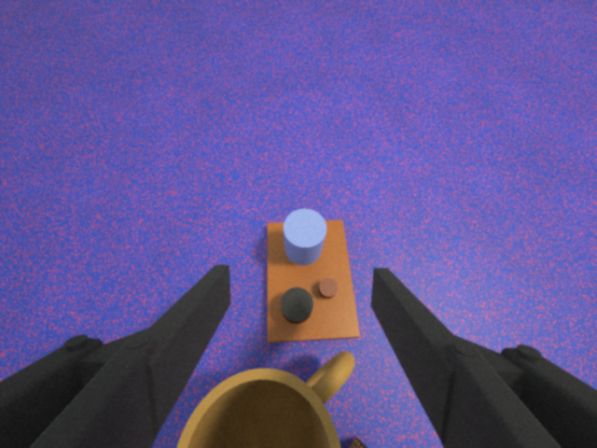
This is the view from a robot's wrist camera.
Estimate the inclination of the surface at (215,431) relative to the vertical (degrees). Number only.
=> 4
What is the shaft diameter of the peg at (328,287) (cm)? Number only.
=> 1.4
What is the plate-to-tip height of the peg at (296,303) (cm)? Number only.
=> 1.8
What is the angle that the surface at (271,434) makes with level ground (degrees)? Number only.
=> 0
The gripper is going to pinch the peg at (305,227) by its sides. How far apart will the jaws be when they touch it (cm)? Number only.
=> 3.1
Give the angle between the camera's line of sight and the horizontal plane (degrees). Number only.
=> 63
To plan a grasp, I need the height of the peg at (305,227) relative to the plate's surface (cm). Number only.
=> 4.0
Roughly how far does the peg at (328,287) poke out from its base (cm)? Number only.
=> 1.0
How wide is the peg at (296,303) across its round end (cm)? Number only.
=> 2.4
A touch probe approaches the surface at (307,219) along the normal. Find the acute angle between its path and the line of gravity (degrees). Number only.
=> 0
